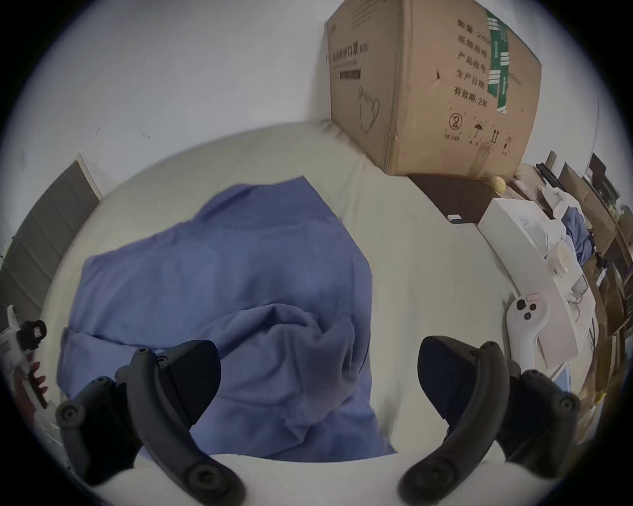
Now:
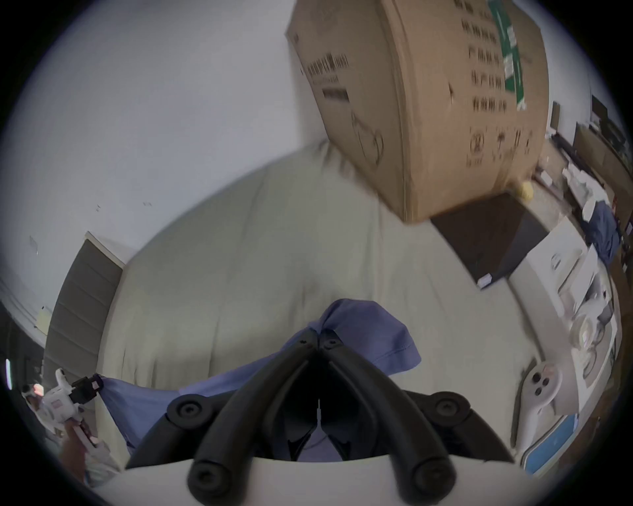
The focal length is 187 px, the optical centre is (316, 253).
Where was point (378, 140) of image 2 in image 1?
[375, 104]
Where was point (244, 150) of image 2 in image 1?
[253, 109]
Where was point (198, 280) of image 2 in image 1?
[177, 192]
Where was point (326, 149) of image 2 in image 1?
[327, 124]
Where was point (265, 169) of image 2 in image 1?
[267, 129]
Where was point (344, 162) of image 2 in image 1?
[341, 133]
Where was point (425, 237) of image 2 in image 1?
[401, 183]
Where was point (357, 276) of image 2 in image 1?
[336, 192]
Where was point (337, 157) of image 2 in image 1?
[336, 130]
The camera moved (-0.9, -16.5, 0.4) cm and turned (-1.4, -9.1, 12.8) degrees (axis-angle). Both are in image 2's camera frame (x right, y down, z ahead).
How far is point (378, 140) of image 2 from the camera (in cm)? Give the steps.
In image 1: (375, 104)
Lens distortion: too large to triangulate
Depth ≈ 29.2 cm
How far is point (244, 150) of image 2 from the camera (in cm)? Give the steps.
In image 1: (253, 109)
Lens distortion: too large to triangulate
Depth ≈ 68.3 cm
